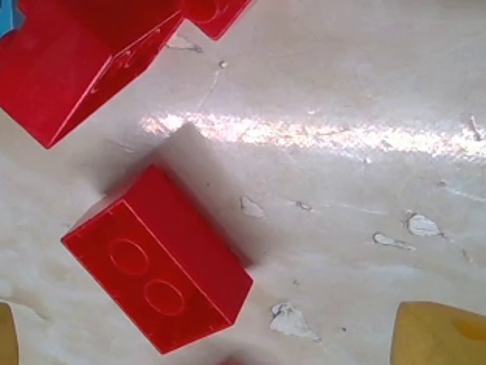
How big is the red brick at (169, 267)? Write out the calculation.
Real size ≈ 4.8 cm
Edge pixels: (111, 202), (223, 328)
Size in the image = √((223 - 111)² + (328 - 202)²) = 169 px
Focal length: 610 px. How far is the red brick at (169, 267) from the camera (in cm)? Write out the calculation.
Distance = focal length × real size / size in the image = 610 × 4.8 / 169 = 17.3 cm
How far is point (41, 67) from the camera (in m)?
0.125
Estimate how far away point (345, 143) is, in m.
0.160
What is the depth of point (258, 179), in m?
0.175
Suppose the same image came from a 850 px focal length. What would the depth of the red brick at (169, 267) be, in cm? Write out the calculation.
Distance = focal length × real size / size in the image = 850 × 4.8 / 169 = 24.1 cm
